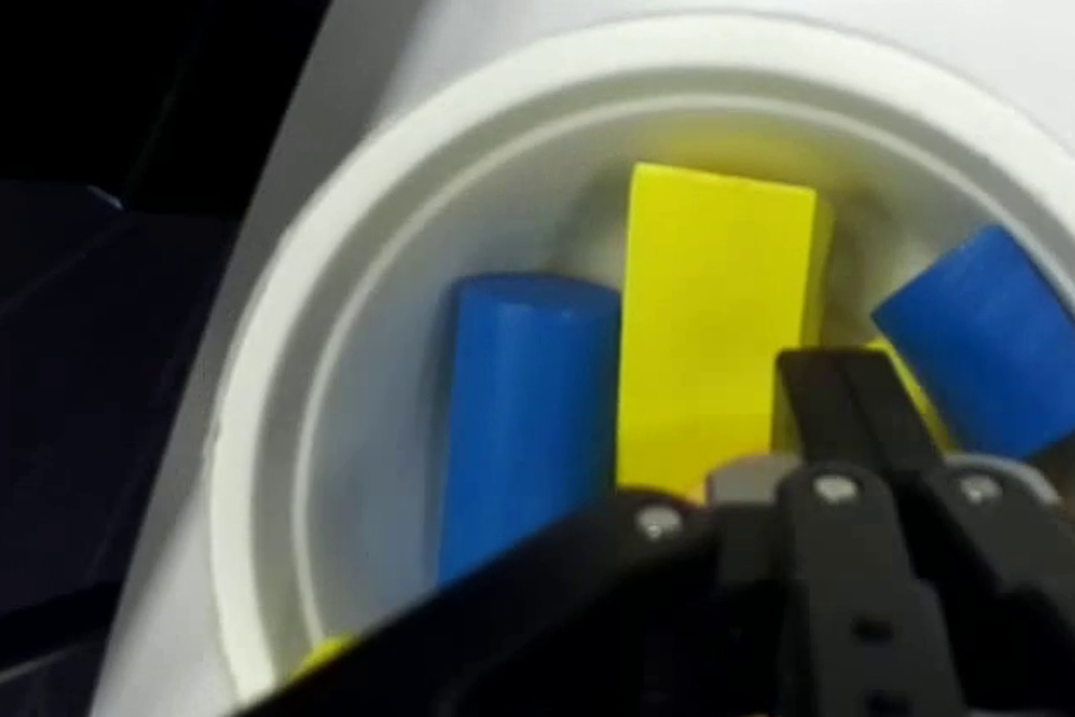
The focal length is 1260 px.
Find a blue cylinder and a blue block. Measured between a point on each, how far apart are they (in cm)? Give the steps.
Blue cylinder: at (529, 411), depth ~ 20.0 cm
Blue block: at (1003, 340), depth ~ 18.0 cm
Difference across the image ~ 6.9 cm
Depth difference = 20.0 - 18.0 = 2.0 cm
Straight-line distance = sqrt(difference across the image**2 + depth difference**2) = sqrt(6.9**2 + 2.0**2) = 7.2 cm
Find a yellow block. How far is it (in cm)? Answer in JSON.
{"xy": [712, 307], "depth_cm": 19.1}
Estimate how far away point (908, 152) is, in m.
0.182
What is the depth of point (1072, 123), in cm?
22.3
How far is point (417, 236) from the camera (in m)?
0.205
